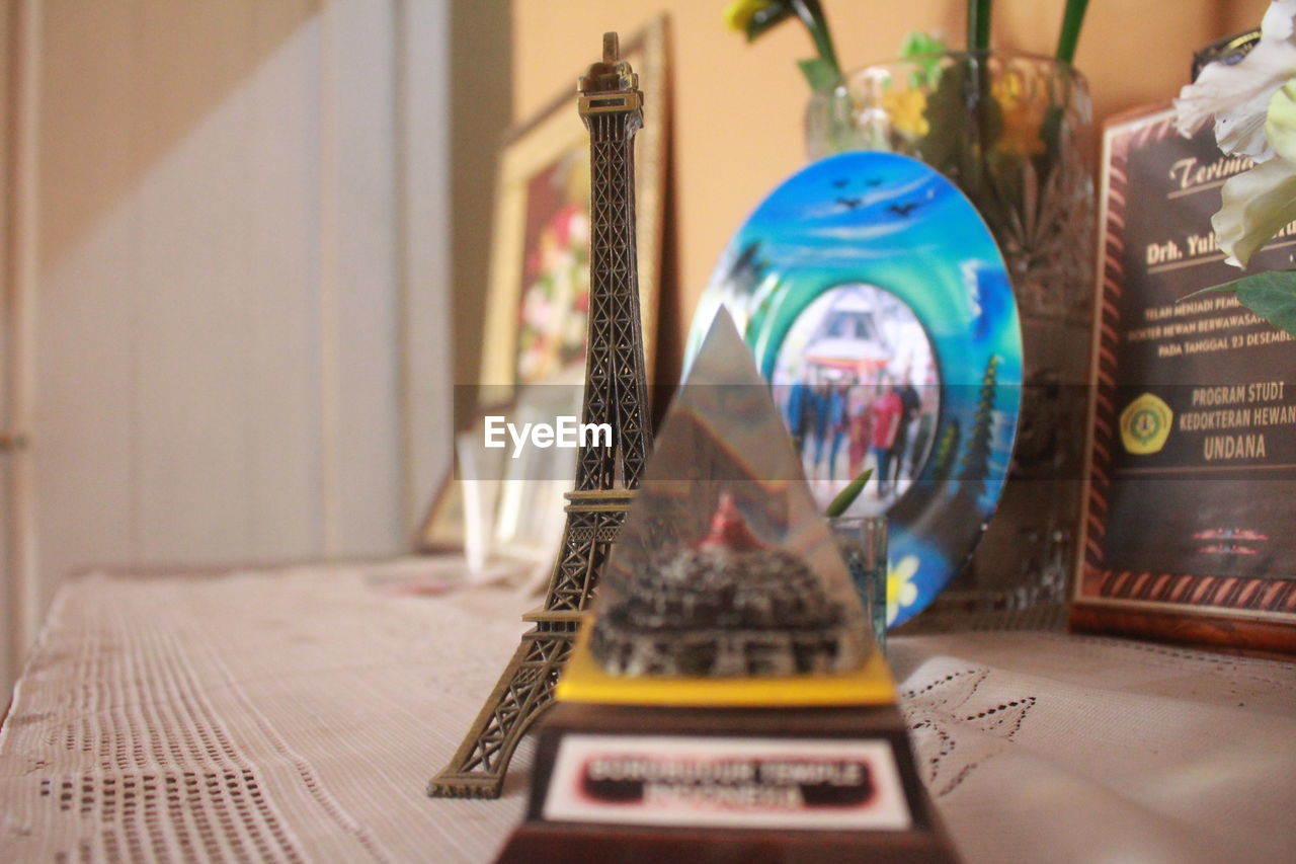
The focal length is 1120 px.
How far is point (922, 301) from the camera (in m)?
0.40
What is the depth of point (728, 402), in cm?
25.1
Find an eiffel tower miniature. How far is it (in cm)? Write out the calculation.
Position in the image: (593, 463)
Opposite edges: (495, 795), (615, 37)
Apparent size = sqrt((615 - 495)**2 + (795 - 37)**2) = 767 px
Real size ~ 20.5 cm
Depth = focal length * real size / apparent size = 1120 * 20.5 / 767 = 29.9 cm
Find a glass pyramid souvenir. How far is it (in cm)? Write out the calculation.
Position in the image: (722, 550)
Opposite edges: (726, 313), (726, 679)
Apparent size = 679 - 313 = 366 px
Real size ~ 7.5 cm
Depth = focal length * real size / apparent size = 1120 * 7.5 / 366 = 23.0 cm
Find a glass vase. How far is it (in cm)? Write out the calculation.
Position in the image: (1047, 270)
Opposite edges: (970, 52), (1051, 624)
Apparent size = sqrt((1051 - 970)**2 + (624 - 52)**2) = 578 px
Real size ~ 21.1 cm
Depth = focal length * real size / apparent size = 1120 * 21.1 / 578 = 40.9 cm
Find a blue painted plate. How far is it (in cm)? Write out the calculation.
Position in the image: (884, 350)
Opposite edges: (822, 160), (954, 572)
Apparent size = sqrt((954 - 822)**2 + (572 - 160)**2) = 433 px
Real size ~ 15.5 cm
Depth = focal length * real size / apparent size = 1120 * 15.5 / 433 = 40.1 cm
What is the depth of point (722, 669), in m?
0.21
